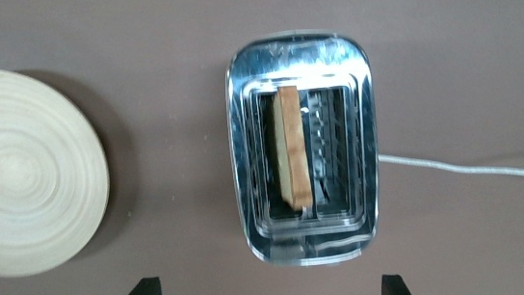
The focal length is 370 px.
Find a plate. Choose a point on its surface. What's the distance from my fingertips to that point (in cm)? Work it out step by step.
Where the fingertips would meet: pixel (272, 282), depth ~ 16.4 cm
Plate: pixel (47, 170), depth ~ 55.3 cm
Forward = object depth - fingertip depth = 55.3 - 16.4 = 38.9 cm
Right of the fingertips ~ -36.3 cm
Down from the fingertips ~ -2.5 cm
Total distance = sqrt(forward**2 + right**2 + down**2) = sqrt(38.9**2 + (-36.3)**2 + (-2.5)**2) = 53.3 cm
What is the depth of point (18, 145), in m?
0.545
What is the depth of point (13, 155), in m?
0.549
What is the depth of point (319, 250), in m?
0.410
